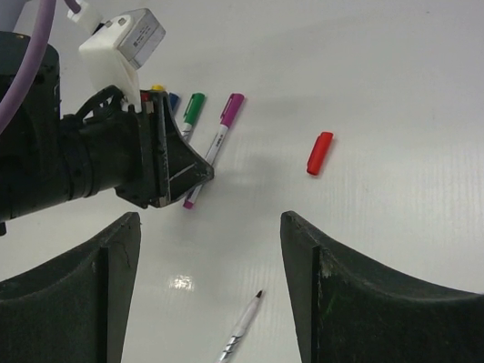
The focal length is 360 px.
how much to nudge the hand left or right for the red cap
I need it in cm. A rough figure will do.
10 centimeters right.
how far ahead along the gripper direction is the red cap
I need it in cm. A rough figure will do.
15 centimeters.
